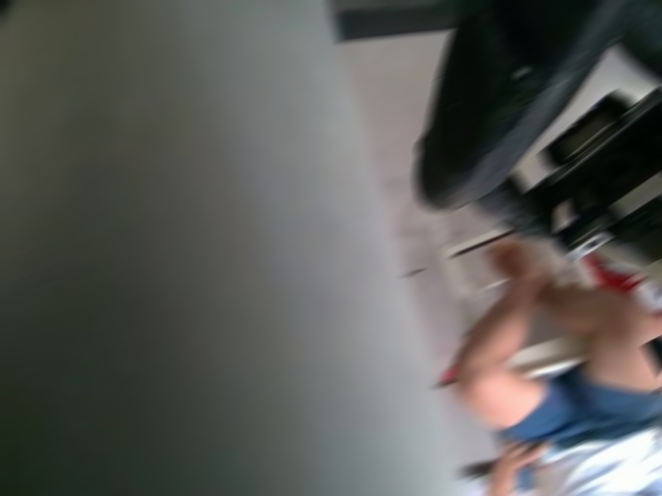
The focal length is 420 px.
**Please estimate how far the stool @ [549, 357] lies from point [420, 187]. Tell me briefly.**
approx 0.991 meters

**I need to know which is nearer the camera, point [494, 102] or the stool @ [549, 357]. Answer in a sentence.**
Point [494, 102] is closest.

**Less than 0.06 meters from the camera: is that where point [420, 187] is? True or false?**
False.

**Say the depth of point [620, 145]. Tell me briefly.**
Maybe 0.161 meters.

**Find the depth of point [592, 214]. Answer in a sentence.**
That's 0.165 meters.

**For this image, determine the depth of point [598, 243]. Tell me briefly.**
0.166 meters.

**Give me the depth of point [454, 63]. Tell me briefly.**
Roughly 0.072 meters.

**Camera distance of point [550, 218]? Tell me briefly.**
Approximately 0.178 meters.

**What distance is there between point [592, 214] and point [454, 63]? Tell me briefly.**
Looks like 0.127 meters.

